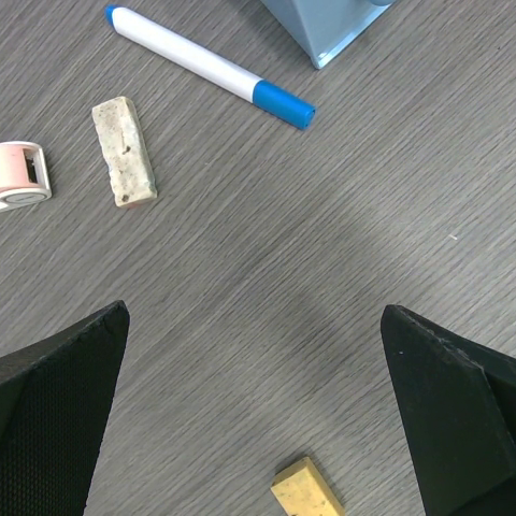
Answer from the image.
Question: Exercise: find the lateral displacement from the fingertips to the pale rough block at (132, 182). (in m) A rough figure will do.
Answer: Left: 0.06m.

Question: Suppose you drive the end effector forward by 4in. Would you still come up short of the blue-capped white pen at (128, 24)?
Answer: Yes.

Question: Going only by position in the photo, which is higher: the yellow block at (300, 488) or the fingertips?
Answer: The fingertips.

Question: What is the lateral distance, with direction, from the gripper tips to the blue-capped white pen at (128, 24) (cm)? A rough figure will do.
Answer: Left: 7cm.

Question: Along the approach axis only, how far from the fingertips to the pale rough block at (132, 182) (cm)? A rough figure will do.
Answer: 8cm.

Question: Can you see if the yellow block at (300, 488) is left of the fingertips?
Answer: No.

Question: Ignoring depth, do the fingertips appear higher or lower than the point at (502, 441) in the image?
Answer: Higher.

